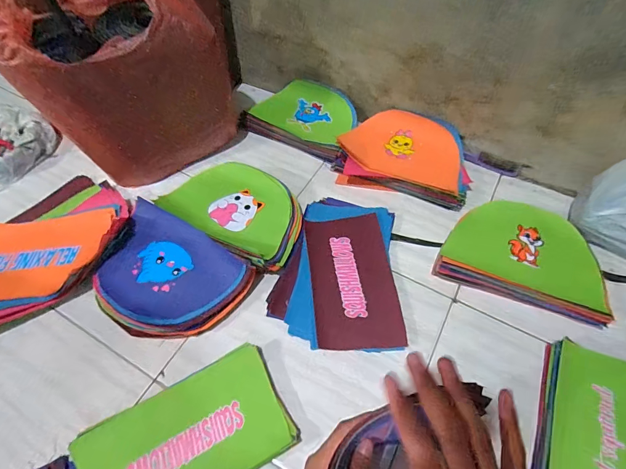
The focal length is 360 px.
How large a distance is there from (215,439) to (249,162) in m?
0.610

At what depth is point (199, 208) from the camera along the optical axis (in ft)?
2.519

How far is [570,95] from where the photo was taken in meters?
0.719

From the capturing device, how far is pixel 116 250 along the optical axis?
708mm

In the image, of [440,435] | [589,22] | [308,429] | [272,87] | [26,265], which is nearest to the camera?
[440,435]

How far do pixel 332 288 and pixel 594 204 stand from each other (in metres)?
0.550

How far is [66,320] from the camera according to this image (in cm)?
68.9

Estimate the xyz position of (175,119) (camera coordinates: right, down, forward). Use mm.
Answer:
(-314, -262, 814)

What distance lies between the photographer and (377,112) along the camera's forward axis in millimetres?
949

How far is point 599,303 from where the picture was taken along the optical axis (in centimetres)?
64.4

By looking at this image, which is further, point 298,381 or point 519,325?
point 519,325

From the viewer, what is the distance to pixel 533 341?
25.77 inches

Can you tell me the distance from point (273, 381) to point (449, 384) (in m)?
0.408

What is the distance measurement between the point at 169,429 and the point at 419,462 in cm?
44.6

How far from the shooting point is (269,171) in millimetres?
908

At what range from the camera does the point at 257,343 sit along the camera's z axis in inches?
25.21

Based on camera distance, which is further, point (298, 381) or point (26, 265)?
point (26, 265)

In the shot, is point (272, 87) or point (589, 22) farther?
point (272, 87)

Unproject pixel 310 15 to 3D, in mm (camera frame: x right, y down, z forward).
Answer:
(-5, -542, 881)

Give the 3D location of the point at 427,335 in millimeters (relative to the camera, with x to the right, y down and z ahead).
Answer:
(213, 188, 661)

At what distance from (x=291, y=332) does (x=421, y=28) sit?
0.701 metres

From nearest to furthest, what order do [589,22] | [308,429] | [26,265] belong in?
[308,429] → [589,22] → [26,265]

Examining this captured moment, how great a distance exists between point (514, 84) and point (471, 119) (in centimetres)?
11.0
